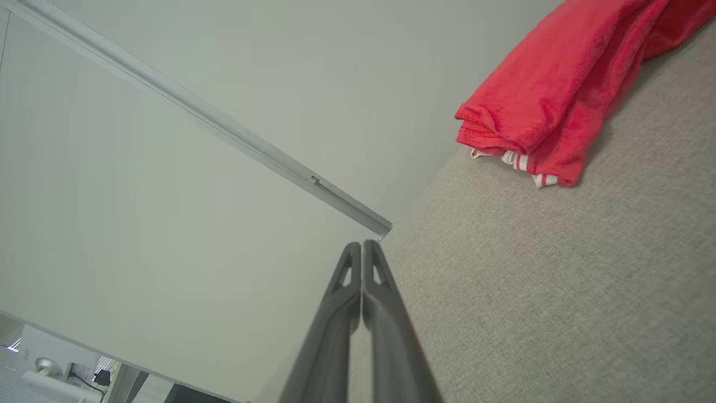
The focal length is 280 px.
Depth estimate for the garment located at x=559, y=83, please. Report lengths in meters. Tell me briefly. Relative to the camera, the garment located at x=559, y=83 sits at a depth of 0.220 meters.
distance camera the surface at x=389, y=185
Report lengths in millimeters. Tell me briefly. Relative to the camera, the surface at x=389, y=185 sits at a depth of 733 millimeters.
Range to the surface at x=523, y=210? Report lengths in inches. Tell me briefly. The surface at x=523, y=210 appears at a camera distance of 9.3 inches.
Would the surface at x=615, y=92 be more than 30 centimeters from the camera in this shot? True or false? false
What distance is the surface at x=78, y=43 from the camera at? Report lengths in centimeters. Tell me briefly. Along the camera's viewing axis, the surface at x=78, y=43 is 57.1 centimeters out.
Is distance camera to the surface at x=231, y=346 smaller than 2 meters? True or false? true
